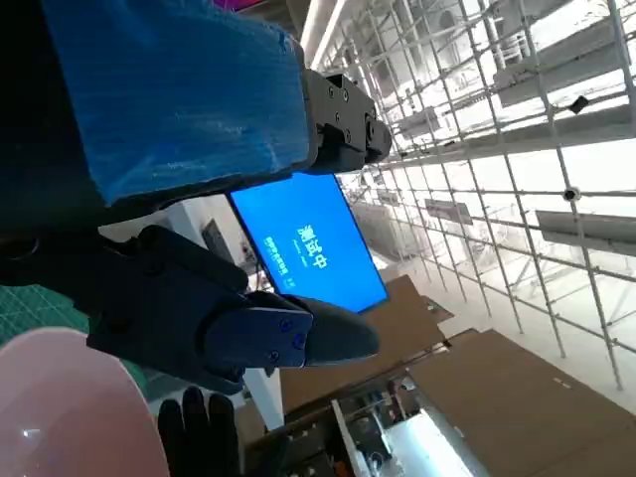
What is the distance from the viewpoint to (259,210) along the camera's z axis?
4.150 feet

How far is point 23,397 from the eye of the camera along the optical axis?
275 mm

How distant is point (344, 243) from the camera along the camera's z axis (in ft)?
4.203

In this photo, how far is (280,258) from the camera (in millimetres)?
1252

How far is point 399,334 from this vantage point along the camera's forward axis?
3.027 metres

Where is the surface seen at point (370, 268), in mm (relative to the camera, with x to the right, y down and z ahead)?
(175, 91, 1280)

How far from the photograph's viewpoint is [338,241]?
4.200 feet

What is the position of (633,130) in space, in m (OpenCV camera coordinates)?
(1.870, -0.652, 2.278)

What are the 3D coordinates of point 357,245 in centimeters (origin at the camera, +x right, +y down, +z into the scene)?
(13.3, 1.6, 128.5)

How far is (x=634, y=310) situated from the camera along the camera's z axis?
2.820 metres

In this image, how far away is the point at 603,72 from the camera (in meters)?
2.349

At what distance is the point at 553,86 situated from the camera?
2717 millimetres
